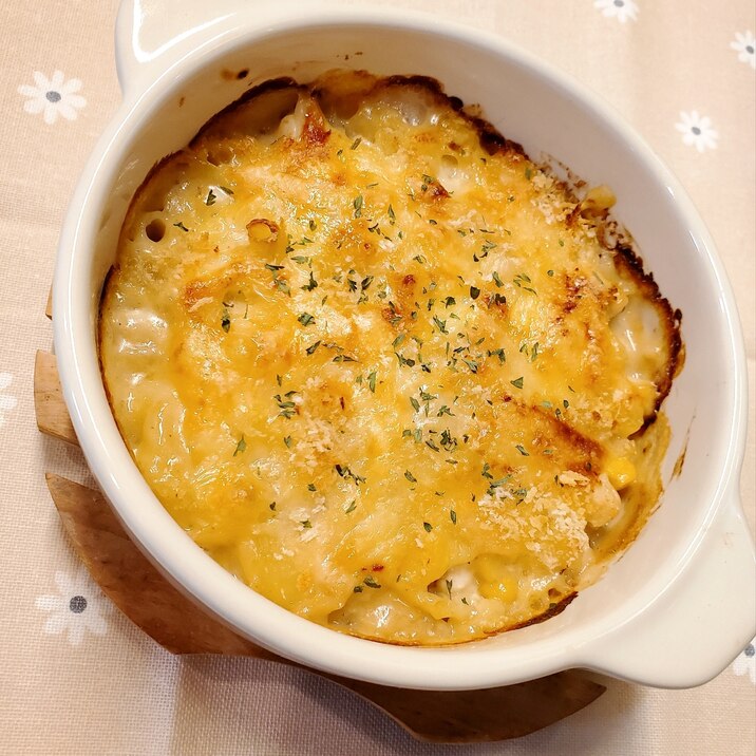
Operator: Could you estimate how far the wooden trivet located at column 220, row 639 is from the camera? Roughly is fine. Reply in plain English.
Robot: 27 centimeters from the camera.
